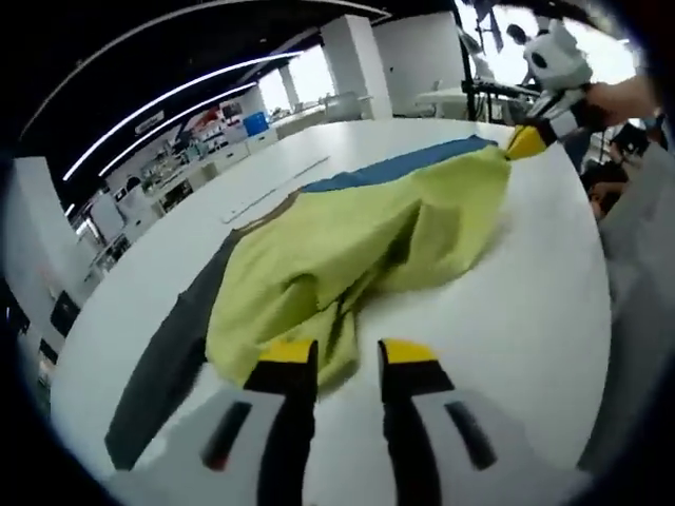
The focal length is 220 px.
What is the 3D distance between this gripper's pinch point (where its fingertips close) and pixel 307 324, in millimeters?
51

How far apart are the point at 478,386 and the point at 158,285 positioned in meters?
0.48

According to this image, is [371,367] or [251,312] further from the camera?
[251,312]

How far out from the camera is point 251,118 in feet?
6.86

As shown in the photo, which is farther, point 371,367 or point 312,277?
point 312,277

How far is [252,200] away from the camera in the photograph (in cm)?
43.7

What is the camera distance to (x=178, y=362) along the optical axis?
16.9 centimetres

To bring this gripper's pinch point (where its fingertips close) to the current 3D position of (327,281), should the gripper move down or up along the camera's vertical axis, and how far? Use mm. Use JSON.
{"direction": "up", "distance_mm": 27}

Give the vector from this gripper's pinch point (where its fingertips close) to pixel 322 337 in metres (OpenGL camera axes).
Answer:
(-0.015, -0.014, -0.032)

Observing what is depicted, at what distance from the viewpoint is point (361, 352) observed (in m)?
0.15

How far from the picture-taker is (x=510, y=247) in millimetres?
183

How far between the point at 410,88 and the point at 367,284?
5.25 m

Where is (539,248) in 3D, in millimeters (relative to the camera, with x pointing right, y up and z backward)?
(201, 2, -168)

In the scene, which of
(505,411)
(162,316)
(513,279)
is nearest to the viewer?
(505,411)

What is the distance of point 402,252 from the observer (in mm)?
188

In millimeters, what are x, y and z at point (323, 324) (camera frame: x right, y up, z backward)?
(-17, -56, -163)

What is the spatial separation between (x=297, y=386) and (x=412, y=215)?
15.6 cm

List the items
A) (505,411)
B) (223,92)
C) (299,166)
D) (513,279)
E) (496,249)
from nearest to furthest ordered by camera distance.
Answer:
(505,411) < (513,279) < (496,249) < (299,166) < (223,92)

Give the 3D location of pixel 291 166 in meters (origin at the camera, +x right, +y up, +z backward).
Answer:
(-0.143, 0.222, -0.551)

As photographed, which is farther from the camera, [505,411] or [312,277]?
[312,277]

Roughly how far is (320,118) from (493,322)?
3.15 metres

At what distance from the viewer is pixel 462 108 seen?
1.68 meters

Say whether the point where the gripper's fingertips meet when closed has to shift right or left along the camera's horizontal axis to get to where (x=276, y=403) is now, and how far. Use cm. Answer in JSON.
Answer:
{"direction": "left", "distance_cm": 2.0}

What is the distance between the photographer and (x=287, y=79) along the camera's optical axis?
4.77 m

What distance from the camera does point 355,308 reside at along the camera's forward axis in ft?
0.61

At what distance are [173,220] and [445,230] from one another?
2.481 feet

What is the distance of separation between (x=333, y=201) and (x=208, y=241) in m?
0.25
